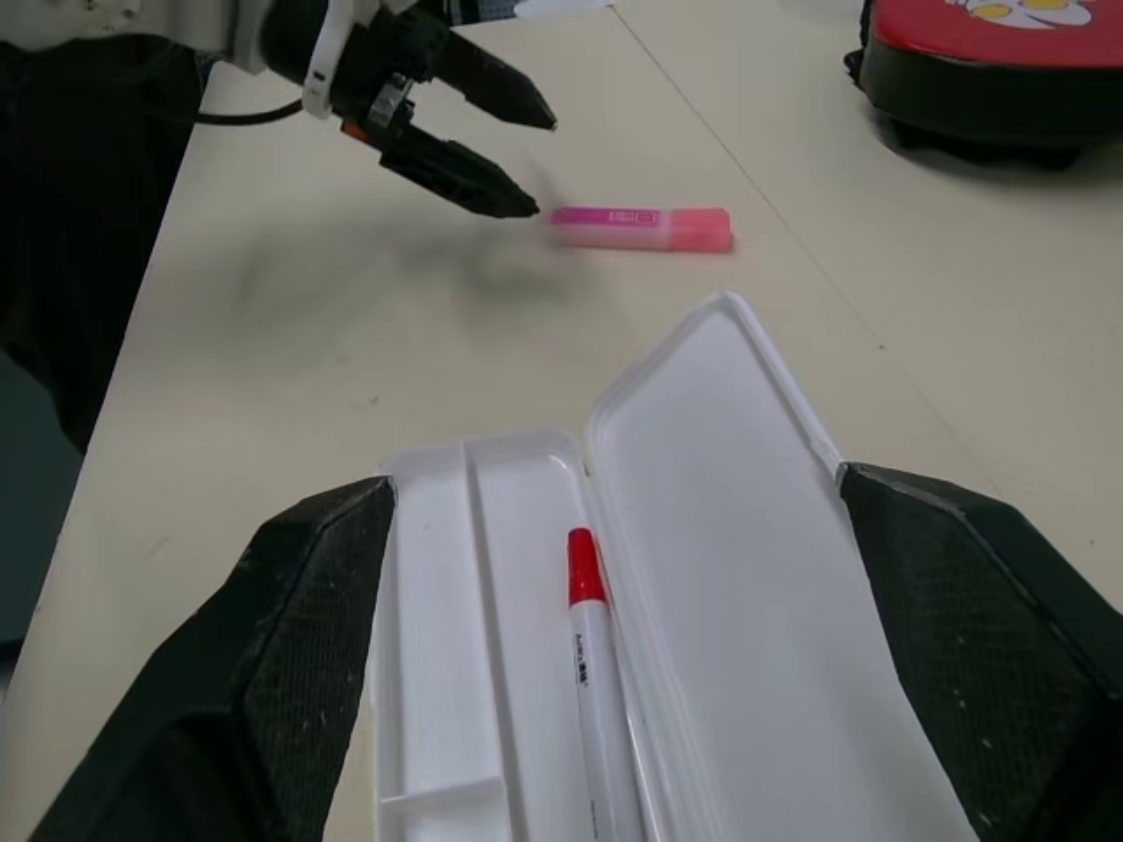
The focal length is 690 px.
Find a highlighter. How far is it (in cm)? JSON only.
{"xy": [688, 228], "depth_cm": 38.4}
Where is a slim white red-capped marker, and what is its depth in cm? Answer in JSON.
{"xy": [609, 767], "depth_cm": 21.3}
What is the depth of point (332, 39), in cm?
28.5
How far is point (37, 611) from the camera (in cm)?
26.8
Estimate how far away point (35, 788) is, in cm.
22.4
